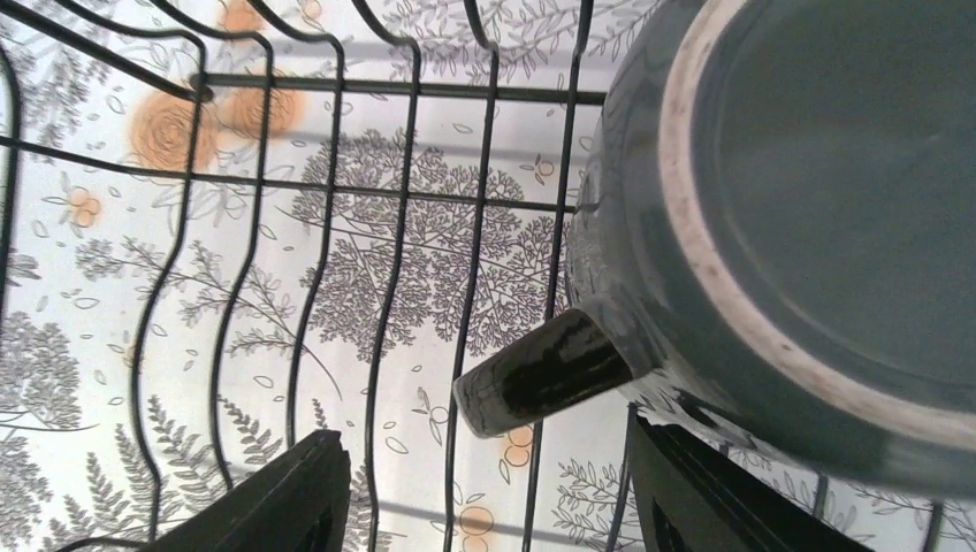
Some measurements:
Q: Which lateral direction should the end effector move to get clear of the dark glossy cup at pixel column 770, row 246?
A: Left.
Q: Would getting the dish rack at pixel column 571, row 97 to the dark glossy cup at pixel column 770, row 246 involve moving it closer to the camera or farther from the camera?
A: Closer.
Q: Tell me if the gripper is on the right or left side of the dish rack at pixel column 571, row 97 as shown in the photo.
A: Left.
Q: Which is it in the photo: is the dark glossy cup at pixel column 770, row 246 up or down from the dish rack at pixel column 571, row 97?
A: Down.
